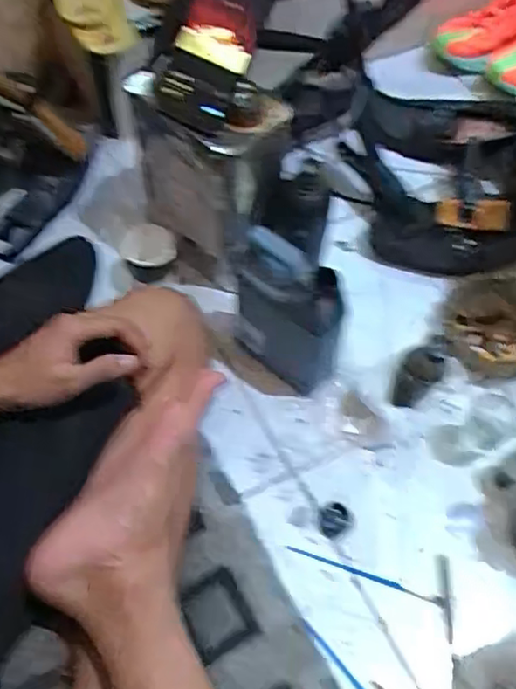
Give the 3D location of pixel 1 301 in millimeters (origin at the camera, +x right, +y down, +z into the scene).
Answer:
(-334, -56, 850)

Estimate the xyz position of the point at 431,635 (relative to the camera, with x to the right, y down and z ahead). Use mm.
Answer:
(171, 287, 618)

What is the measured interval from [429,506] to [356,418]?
126mm

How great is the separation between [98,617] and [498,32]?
104.0cm

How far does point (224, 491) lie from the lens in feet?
2.220

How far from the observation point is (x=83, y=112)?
955 millimetres

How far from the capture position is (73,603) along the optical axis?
51.7cm

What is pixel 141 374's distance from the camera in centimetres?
62.0

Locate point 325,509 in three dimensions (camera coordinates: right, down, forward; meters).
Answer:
(0.072, 0.177, 0.681)

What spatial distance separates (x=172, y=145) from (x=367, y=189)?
0.324 m

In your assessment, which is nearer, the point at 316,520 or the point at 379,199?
the point at 316,520

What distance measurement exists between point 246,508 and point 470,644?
25.7 cm

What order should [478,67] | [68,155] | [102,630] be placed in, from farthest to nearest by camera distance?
[478,67] → [68,155] → [102,630]

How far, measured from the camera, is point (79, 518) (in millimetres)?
533

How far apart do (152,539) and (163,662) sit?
0.094 m

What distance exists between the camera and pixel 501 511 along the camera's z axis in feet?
2.234

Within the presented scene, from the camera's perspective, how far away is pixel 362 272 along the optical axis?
87.3 centimetres

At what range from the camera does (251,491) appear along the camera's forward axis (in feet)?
2.280

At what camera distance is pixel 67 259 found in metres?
0.856

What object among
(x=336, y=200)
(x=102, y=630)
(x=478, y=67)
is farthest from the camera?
(x=478, y=67)

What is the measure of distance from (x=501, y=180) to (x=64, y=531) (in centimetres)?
74.0

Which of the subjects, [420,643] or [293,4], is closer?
[420,643]

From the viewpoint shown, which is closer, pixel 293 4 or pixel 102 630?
pixel 102 630
